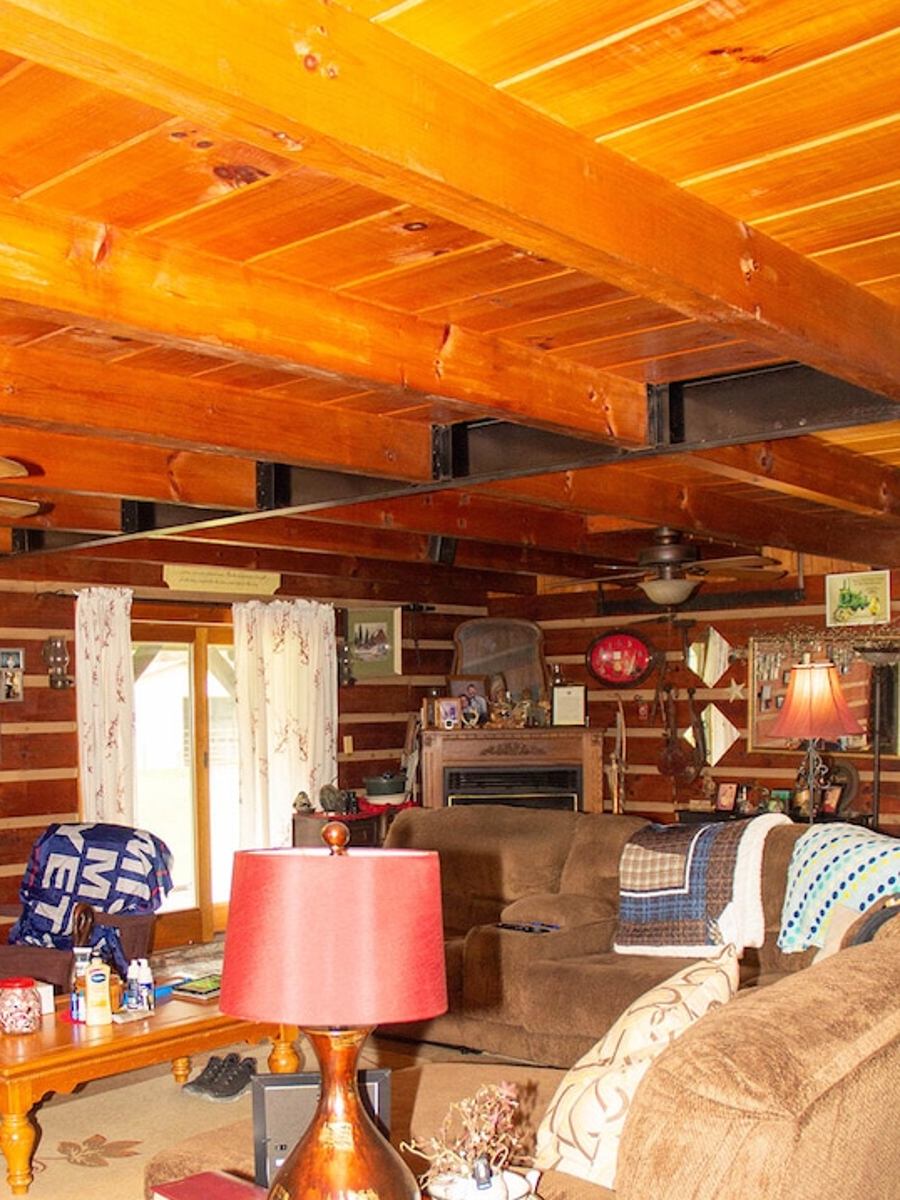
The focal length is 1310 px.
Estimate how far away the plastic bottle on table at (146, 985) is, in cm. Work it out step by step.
Edge pixels: (144, 958), (148, 1011)
Physical size ≈ 19.4 cm
Apparent size = sqrt((148 - 144)^2 + (1011 - 958)^2) = 53 px
Distance = focal length * physical size / apparent size = 1310 * 19.4 / 53 = 479.5 cm
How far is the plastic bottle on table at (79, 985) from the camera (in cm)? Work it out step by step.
Edge pixels: (82, 945), (77, 1023)
Physical size ≈ 28.2 cm
Apparent size = sqrt((82 - 77)^2 + (1023 - 945)^2) = 78 px
Distance = focal length * physical size / apparent size = 1310 * 28.2 / 78 = 473.6 cm
